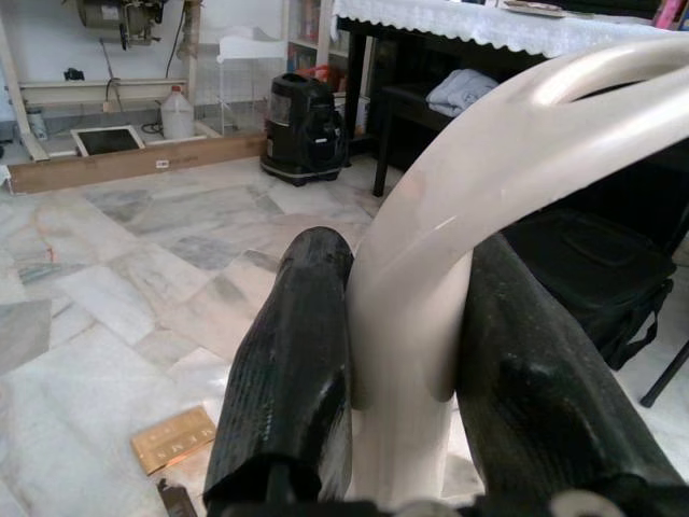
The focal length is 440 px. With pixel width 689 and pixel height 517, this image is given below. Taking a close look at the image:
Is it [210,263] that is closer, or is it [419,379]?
[419,379]

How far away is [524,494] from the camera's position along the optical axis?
80 millimetres

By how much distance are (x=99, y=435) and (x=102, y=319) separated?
1.061 ft

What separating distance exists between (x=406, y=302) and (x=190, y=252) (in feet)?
4.425

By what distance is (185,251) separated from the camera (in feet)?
4.343

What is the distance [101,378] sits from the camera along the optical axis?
0.900 m

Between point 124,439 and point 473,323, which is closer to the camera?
point 473,323

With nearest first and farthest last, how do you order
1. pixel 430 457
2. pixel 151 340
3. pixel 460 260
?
pixel 460 260, pixel 430 457, pixel 151 340

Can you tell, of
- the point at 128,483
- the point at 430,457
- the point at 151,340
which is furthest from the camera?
the point at 151,340

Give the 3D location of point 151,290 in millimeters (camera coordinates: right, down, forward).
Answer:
(-522, 108, 1151)

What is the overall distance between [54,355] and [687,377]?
1570 mm

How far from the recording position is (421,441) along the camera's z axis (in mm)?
83

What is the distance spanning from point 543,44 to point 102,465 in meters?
1.459

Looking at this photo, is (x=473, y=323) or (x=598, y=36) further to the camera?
(x=598, y=36)

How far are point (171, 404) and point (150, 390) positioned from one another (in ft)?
0.202

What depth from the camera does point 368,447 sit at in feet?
0.277

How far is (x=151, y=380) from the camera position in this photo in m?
0.912

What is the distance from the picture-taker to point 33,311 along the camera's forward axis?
3.378ft

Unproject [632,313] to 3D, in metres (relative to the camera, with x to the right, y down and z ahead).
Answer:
(0.690, 0.155, 1.039)

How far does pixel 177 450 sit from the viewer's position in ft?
2.576

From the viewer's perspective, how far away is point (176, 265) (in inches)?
49.62

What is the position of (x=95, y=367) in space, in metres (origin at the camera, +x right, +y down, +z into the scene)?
(-0.539, 0.253, 0.920)

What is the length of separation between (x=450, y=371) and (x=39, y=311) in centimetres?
122.8
